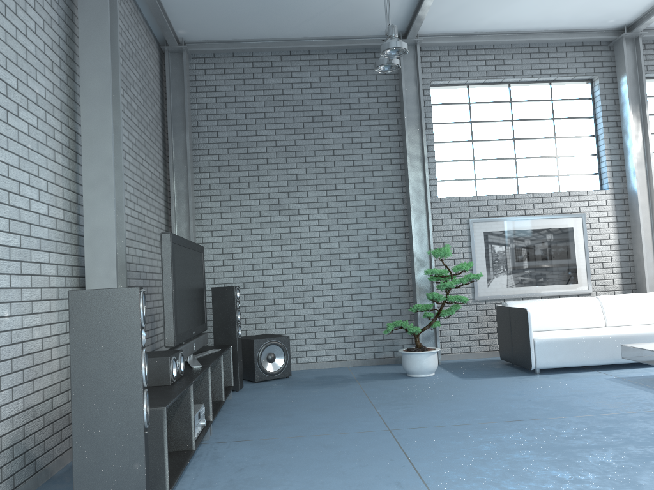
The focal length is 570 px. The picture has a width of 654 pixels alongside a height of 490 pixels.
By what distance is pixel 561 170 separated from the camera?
737cm

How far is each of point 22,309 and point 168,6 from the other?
13.3 ft

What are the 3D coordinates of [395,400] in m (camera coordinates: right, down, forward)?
(0.58, 1.32, 4.79)

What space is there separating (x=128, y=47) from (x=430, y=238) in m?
3.83

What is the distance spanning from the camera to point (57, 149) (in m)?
3.61

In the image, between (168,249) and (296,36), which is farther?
(296,36)

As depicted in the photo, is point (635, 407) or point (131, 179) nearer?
point (635, 407)

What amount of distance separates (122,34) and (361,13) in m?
2.60

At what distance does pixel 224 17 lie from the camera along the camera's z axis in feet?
20.4

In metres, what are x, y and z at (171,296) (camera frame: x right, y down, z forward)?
(-1.02, 0.34, 3.70)

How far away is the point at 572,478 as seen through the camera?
276cm

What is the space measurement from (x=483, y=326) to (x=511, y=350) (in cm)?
91

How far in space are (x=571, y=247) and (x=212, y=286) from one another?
447cm

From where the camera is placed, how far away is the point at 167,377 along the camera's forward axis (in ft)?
10.5

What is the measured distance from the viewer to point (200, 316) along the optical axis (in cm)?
470

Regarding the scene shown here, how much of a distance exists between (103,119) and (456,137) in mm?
4797

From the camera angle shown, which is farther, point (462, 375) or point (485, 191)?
point (485, 191)

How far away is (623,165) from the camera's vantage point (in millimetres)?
7225

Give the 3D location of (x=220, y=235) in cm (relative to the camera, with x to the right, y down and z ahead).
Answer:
(-130, -12, 686)

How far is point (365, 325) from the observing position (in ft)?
22.6

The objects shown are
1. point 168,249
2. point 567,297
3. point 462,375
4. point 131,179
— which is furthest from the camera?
point 567,297

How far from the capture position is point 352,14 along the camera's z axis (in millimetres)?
6338

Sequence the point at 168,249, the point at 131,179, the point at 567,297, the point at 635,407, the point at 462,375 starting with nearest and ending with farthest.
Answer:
the point at 168,249 < the point at 635,407 < the point at 131,179 < the point at 462,375 < the point at 567,297
